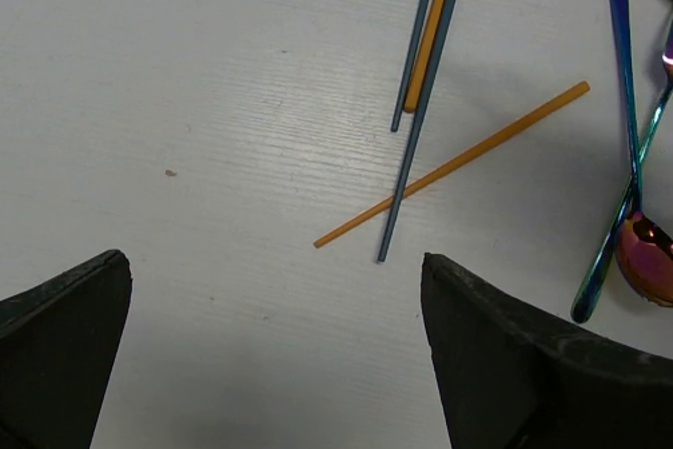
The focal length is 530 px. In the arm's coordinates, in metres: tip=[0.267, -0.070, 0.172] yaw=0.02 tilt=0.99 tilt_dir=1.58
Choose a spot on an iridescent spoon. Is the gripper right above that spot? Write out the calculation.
Iridescent spoon: pixel (653, 266)
Where the gripper would land: (282, 263)
Error right in the picture ≈ 0.200 m
Error up in the picture ≈ -0.001 m
Picture right, in the arm's axes = (cos(yaw), sin(yaw)) = (cos(0.02), sin(0.02)) = (1.000, 0.020)
Picture up, in the arm's axes = (-sin(yaw), cos(yaw)) = (-0.020, 1.000)
Move = error right × picture right + error up × picture up = 0.200 × (1.000, 0.020) + (-0.001) × (-0.020, 1.000) = (0.200, 0.003) m
New position = tip + move = (0.267, -0.070) + (0.200, 0.003) = (0.467, -0.067) m
Length of the move = √(0.200² + 0.003²) = 0.200 m
Lined up (within 0.02 m)? 0.200 ≥ 0.02, so no
